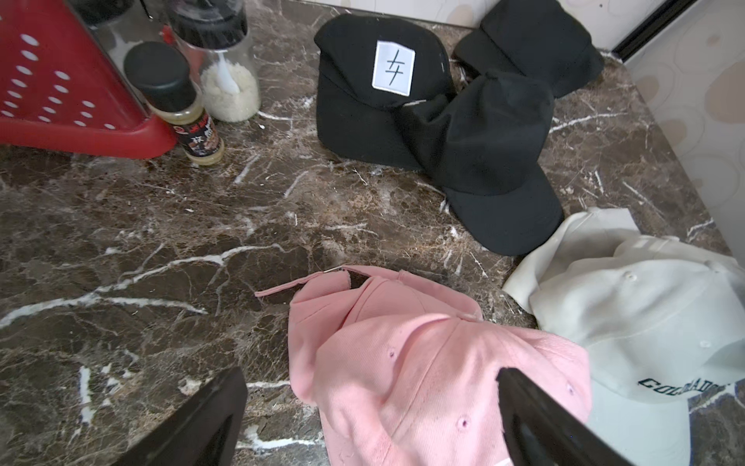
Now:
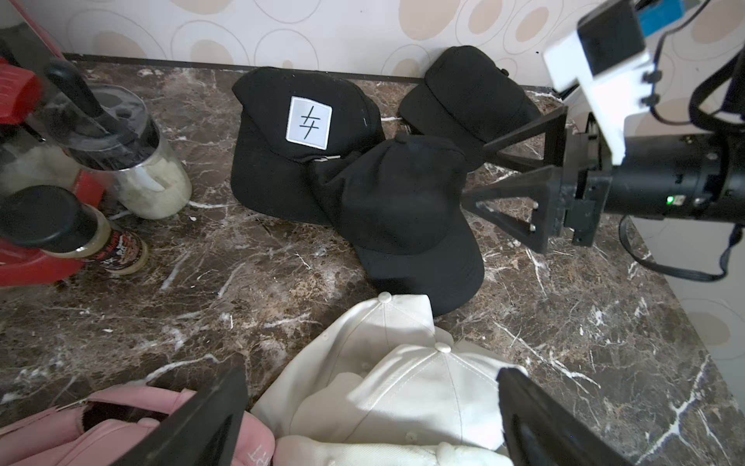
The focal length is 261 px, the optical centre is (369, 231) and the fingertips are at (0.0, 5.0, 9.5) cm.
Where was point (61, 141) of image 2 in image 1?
[172, 7]
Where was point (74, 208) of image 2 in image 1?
[184, 65]
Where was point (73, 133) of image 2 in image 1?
[182, 1]
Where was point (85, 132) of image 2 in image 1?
[192, 1]
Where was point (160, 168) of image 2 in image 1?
[237, 71]
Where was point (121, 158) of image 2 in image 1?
[219, 34]
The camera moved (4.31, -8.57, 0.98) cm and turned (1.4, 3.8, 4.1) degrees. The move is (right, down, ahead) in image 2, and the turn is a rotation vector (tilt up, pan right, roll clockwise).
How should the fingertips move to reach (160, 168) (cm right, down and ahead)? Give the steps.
In image 1: (237, 71)
Lens distortion: small
Corrected for the turn = (237, 71) rotated by (-1.4, -3.8, -4.1) degrees = (205, 84)
Shift in y = 84 - 168 = -84 px
Pixels from centre = 84 - 231 = -147 px
Depth = (focal length * move down - pixels from centre * move ahead) / shift = (261 * (-8.57) - (-147) * 0.98) / (-84) = (-2236.77 - (-144.06)) / (-84) = -2092.71 / (-84) = 24.9 cm
Right of the camera: about -20.0 cm
Down from the camera: about -5.7 cm
From the fingertips = (right, down, depth) - fingertips = (-20.0, -5.7, 24.9) - (0.0, 5.0, 9.5) = (-20.0, -10.7, 15.4) cm
Would closing now pinch that exact spot? no
